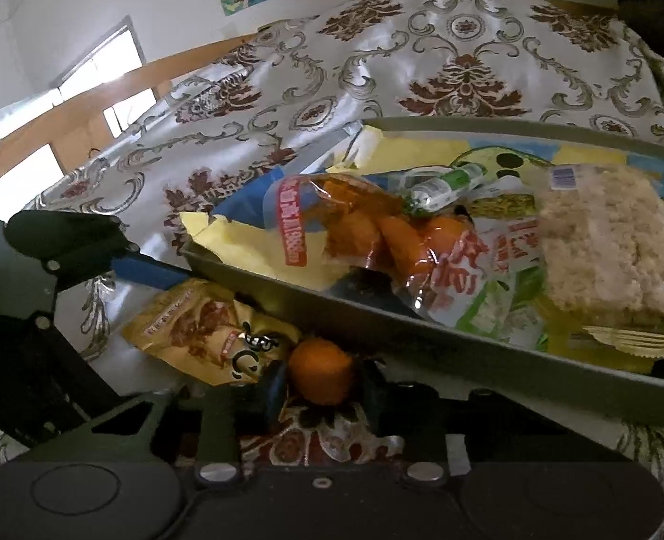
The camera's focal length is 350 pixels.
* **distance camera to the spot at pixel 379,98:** 433 millimeters
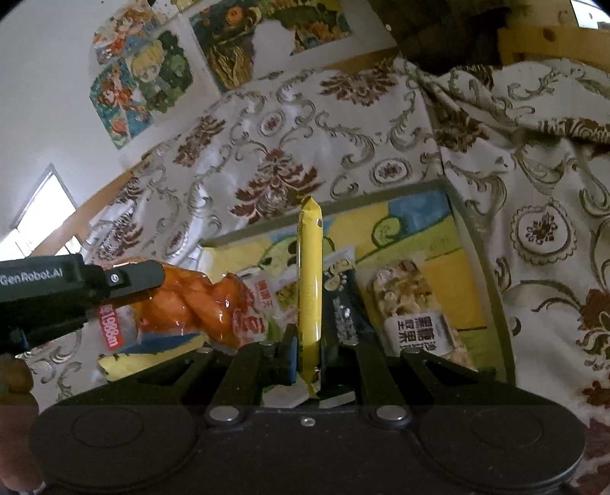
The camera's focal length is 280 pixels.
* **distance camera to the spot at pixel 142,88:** 856 millimeters
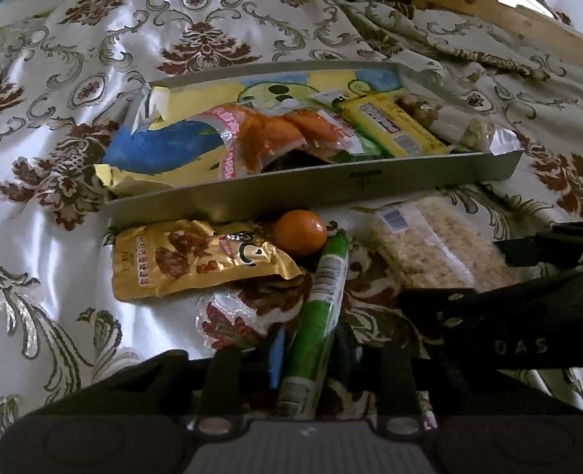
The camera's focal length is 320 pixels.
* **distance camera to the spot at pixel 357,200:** 229 millimeters
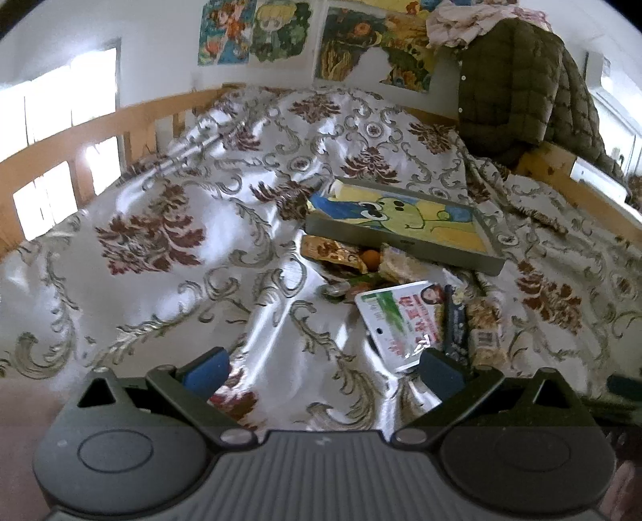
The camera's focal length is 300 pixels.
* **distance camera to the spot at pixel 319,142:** 757 millimeters
